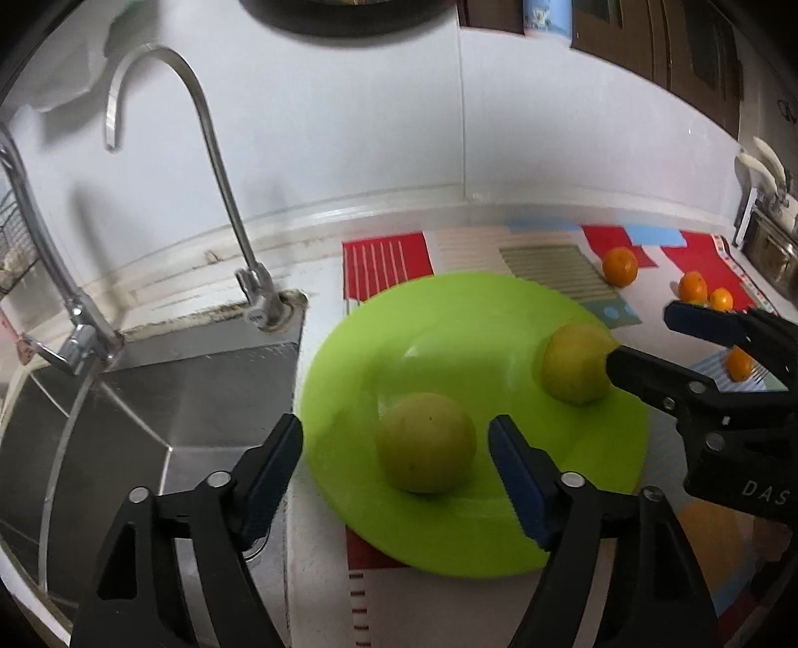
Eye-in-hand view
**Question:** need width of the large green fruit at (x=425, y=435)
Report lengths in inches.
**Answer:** roughly 1.8 in

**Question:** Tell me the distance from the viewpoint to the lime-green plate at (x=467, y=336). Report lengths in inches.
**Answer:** Roughly 8.7 in.

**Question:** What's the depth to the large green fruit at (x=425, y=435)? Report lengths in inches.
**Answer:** The depth is 4.9 in.

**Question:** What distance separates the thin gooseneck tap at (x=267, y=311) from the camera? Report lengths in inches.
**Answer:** Approximately 9.9 in.

